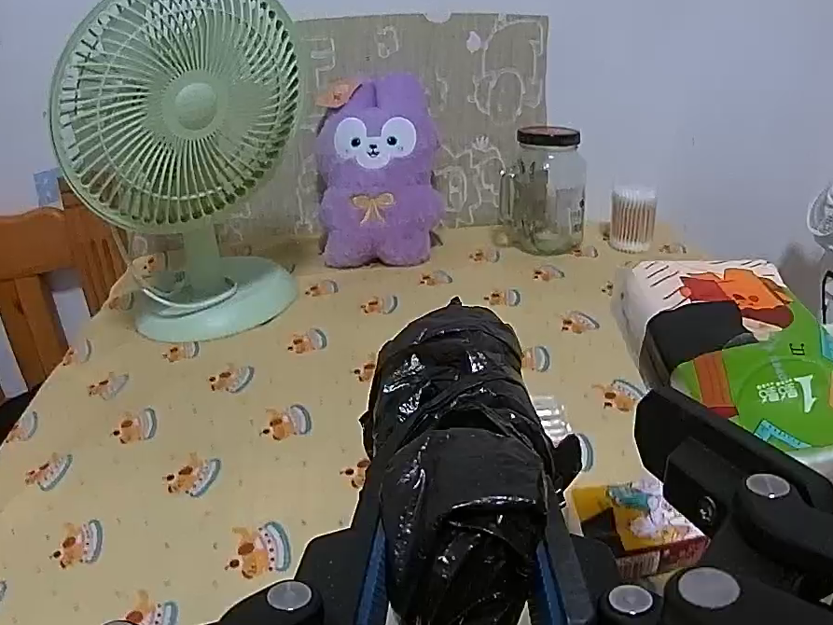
When handing tools across in bottom-to-top image order, which of the black plastic-bag roll or the purple plush bunny passes over last?
A) the black plastic-bag roll
B) the purple plush bunny
-> B)
Which of the black plastic-bag roll or the green desk fan survives longer if the picture is cropped downward from its top?
A) the black plastic-bag roll
B) the green desk fan
-> A)
If you swept your gaze across the photo from one side edge to the other, which edge, right or left, should you start from to reach the green desk fan as early as possible?
A) left
B) right
-> A)
Which direction should the black plastic-bag roll be nudged, left or right, to bring it sideways toward the green desk fan in the picture?
A) left
B) right
-> A)
